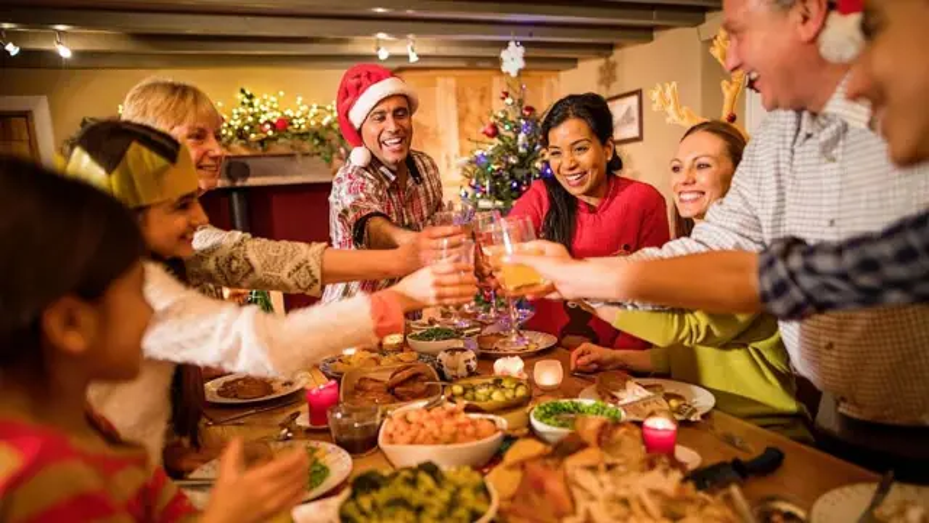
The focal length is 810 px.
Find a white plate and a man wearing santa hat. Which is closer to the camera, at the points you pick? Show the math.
White plate: at (324, 453), depth ~ 126.5 cm
Man wearing santa hat: at (382, 175), depth ~ 234.8 cm
Depths: 126.5 < 234.8
Closer: white plate
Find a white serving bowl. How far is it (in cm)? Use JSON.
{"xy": [443, 451], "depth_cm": 116.2}
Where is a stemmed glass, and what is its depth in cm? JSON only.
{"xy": [511, 272], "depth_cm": 138.9}
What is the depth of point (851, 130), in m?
1.257
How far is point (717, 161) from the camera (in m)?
1.902
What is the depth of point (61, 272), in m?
0.870
